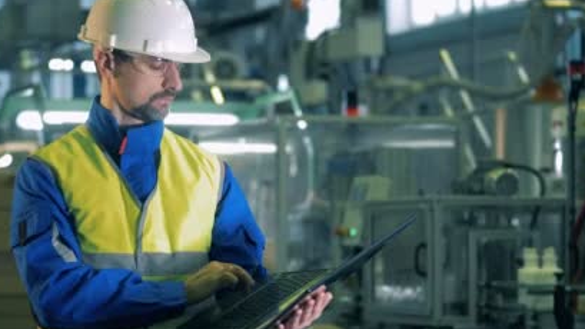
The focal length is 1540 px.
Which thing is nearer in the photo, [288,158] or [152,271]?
[152,271]

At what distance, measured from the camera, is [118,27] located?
10.2ft

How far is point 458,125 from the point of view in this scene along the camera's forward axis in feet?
26.8

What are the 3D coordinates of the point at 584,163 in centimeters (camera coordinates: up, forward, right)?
(0, 818, 155)

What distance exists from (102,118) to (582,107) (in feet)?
16.6

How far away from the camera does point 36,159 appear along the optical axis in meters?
3.00

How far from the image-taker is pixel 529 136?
27.4 ft

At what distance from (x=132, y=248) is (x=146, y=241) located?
0.03m

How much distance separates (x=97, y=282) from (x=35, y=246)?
15cm

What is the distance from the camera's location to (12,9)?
11.5 m

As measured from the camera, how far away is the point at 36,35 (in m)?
10.9

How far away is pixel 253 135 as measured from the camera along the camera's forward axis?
26.1 ft

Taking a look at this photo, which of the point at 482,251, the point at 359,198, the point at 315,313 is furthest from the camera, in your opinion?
the point at 359,198

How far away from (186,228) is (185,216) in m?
0.02

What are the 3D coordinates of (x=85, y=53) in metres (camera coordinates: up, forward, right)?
(0.61, 8.43, -1.14)

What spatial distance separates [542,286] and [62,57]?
299 centimetres

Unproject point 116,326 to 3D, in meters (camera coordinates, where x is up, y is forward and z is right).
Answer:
(-0.31, 2.91, -0.33)

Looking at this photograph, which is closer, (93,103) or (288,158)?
(93,103)

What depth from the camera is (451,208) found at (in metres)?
6.52

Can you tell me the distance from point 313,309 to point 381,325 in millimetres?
4351

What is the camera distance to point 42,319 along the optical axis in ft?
9.61

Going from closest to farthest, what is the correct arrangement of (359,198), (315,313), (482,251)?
(315,313) < (482,251) < (359,198)

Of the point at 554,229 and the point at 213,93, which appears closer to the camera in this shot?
the point at 554,229
